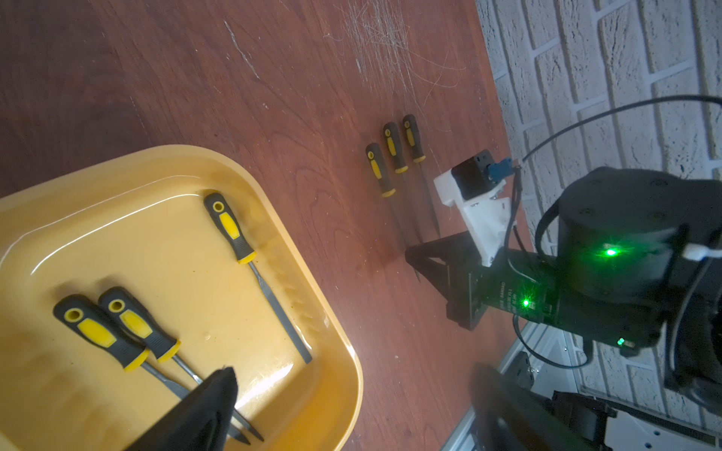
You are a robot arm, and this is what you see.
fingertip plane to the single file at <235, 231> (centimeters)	13.1
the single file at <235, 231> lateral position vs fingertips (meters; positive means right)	-0.104
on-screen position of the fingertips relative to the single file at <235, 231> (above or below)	below
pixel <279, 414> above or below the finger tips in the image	below
